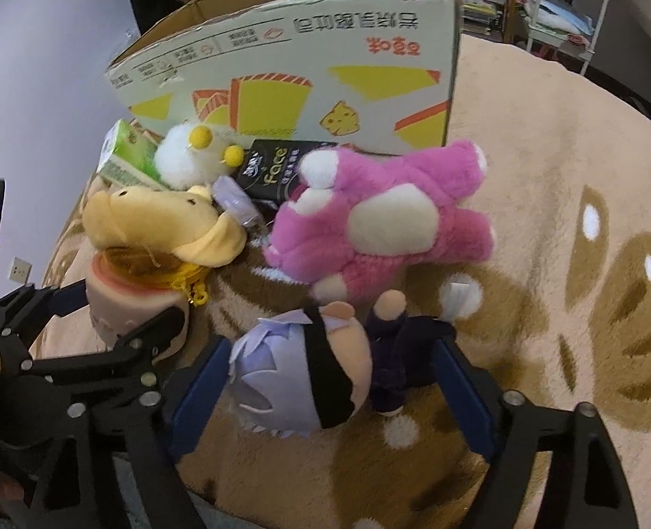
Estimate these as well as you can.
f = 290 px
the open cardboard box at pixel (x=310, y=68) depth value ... 0.128 m
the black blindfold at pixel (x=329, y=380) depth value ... 0.100 m
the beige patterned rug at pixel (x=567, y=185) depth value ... 0.148 m
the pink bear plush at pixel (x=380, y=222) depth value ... 0.128 m
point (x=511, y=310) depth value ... 0.139 m
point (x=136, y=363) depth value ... 0.105 m
